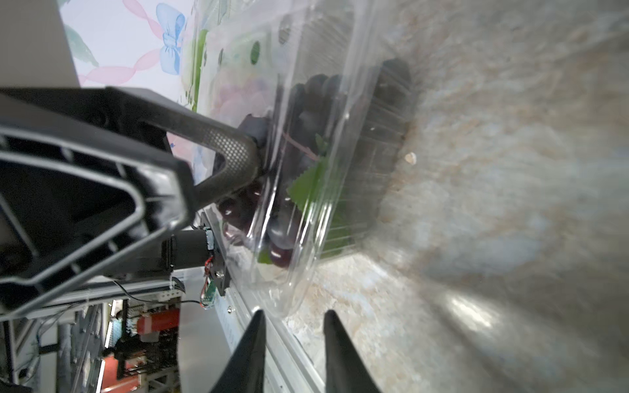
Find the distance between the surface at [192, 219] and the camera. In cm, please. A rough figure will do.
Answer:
The camera is 9 cm from the surface at [192, 219].
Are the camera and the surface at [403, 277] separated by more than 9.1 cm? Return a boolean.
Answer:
True
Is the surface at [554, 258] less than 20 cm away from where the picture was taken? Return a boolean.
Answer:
True
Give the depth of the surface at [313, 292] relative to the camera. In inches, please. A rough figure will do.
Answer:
About 8 in from the camera.
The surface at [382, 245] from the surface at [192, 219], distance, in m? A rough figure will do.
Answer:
It comes to 0.11 m.
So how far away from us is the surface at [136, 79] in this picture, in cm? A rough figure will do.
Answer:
It's about 55 cm away.
